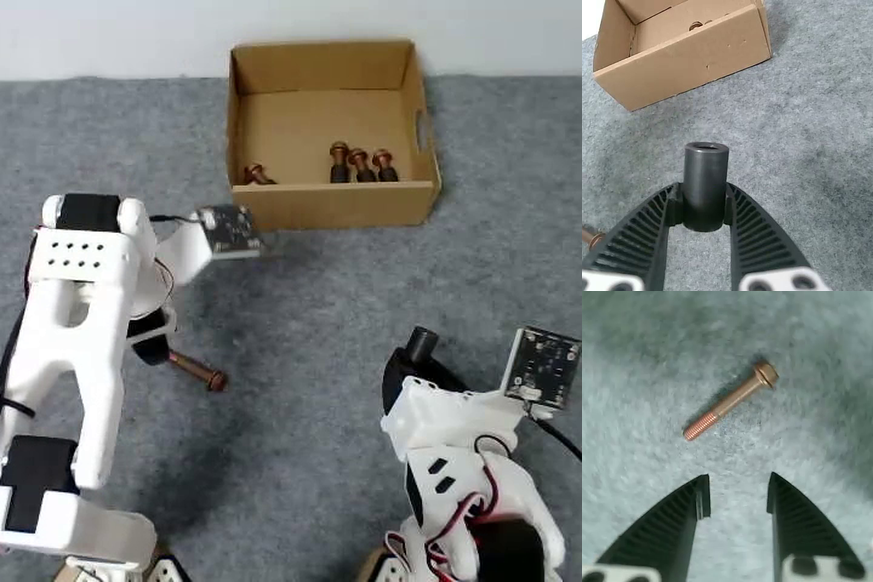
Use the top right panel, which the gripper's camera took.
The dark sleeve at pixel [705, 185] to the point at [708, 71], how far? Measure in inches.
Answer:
8.4 inches
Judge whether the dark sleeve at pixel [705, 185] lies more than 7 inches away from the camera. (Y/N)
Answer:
N
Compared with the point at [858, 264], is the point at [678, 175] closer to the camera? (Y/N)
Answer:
N
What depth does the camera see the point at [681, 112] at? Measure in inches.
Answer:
12.3 inches
